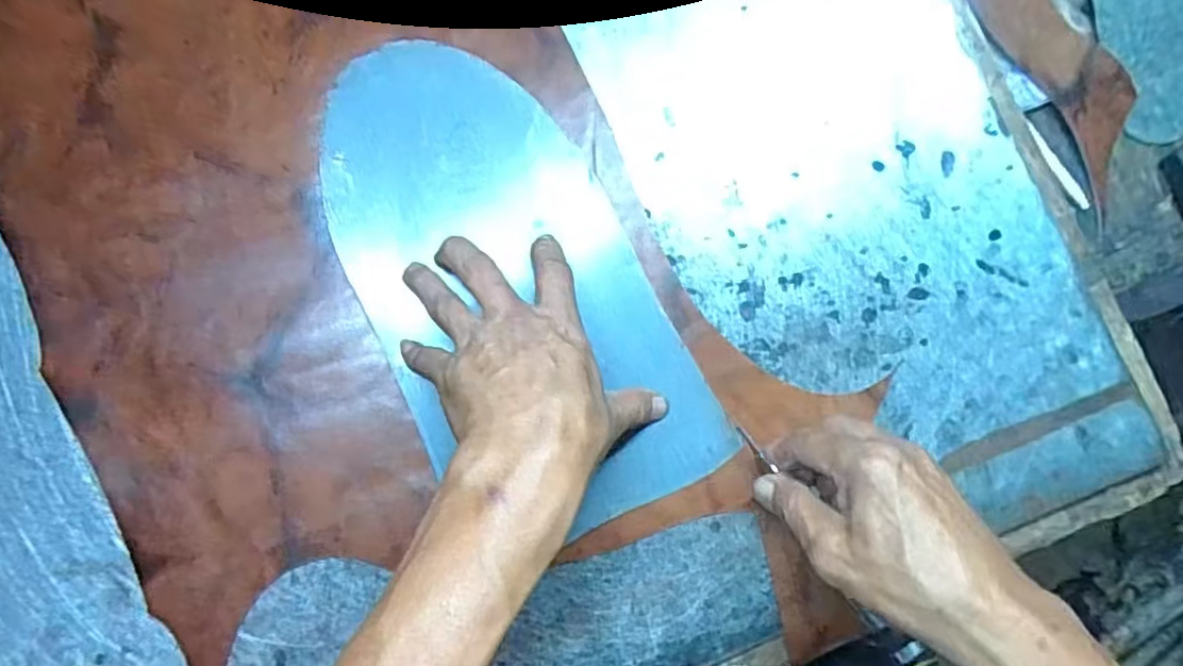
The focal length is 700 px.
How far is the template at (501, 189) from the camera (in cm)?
40.1
